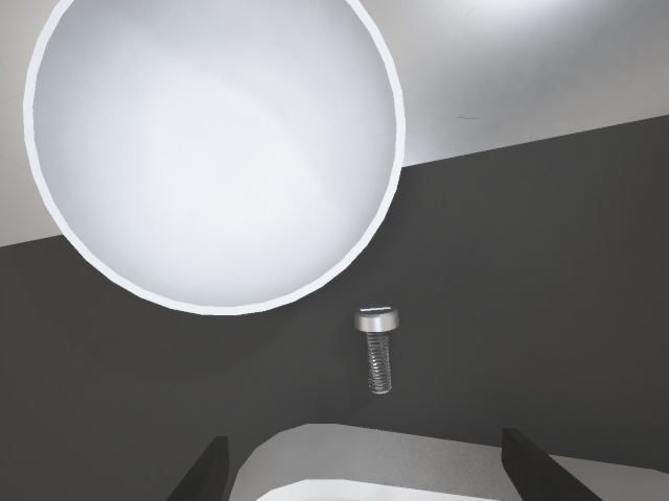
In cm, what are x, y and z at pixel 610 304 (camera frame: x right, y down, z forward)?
(12.8, 2.5, 19.4)

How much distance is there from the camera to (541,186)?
18.5 cm

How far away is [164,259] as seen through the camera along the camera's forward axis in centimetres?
16.1

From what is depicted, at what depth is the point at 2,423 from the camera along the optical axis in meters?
0.187

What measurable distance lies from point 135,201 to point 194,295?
0.048 metres

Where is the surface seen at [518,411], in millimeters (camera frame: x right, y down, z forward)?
(88, 77, 198)

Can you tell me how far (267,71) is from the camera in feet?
0.556

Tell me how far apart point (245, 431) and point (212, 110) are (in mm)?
143

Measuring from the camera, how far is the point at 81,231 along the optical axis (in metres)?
0.143

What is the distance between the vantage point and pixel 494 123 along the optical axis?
0.183 m

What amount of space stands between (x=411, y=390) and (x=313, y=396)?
4.6 cm

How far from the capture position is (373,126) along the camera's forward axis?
15.7 centimetres

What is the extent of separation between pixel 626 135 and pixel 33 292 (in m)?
0.268

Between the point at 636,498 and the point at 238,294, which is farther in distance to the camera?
the point at 636,498

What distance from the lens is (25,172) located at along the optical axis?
17.5cm

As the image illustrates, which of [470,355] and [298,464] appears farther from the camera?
[470,355]
